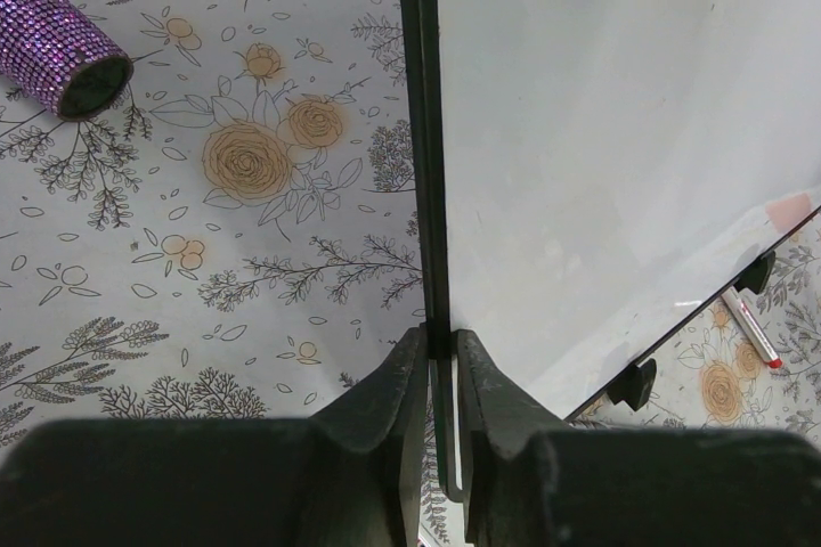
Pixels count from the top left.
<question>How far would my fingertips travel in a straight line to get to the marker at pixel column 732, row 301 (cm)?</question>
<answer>around 28.8cm</answer>
